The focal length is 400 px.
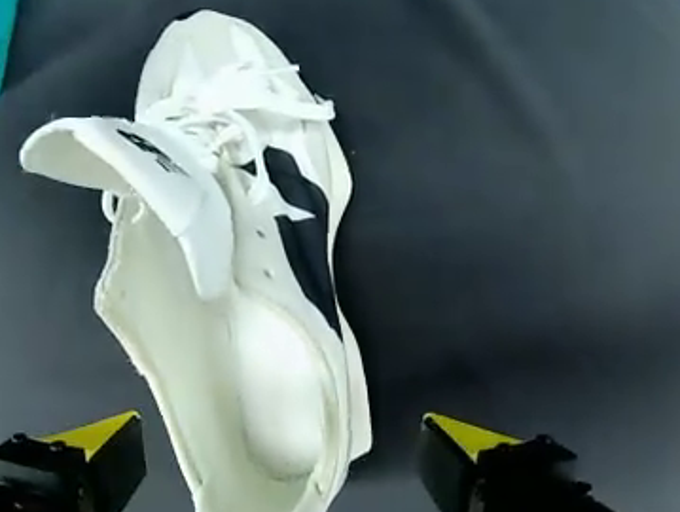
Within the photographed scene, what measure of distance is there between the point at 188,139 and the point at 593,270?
24.2 cm

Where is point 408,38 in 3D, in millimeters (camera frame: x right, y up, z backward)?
(49, 144, -235)

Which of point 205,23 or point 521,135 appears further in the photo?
point 521,135

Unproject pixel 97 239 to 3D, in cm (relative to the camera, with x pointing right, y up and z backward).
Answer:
(-16.9, 1.3, -24.3)

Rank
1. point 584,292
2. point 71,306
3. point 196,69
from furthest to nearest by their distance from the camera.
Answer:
point 71,306
point 584,292
point 196,69

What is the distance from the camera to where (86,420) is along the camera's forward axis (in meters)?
0.237

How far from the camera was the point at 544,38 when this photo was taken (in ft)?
0.752

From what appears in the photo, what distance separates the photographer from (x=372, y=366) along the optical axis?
22.6 cm

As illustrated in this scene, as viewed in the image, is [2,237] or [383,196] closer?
[383,196]

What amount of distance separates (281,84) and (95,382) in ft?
0.776

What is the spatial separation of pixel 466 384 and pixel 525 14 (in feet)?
0.850

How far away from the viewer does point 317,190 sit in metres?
0.185

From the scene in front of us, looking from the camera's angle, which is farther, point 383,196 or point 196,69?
point 383,196

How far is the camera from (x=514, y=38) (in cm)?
23.0

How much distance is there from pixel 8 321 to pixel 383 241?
1.014ft

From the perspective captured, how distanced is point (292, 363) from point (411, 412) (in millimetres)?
110

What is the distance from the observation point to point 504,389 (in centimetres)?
22.0

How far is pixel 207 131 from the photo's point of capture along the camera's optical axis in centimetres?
15.4

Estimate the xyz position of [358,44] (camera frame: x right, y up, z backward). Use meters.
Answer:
(0.016, 0.139, -0.237)

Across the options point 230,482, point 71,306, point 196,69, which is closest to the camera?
point 230,482

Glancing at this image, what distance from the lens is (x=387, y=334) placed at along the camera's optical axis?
0.227m

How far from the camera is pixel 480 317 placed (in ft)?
0.733

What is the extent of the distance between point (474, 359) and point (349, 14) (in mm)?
237
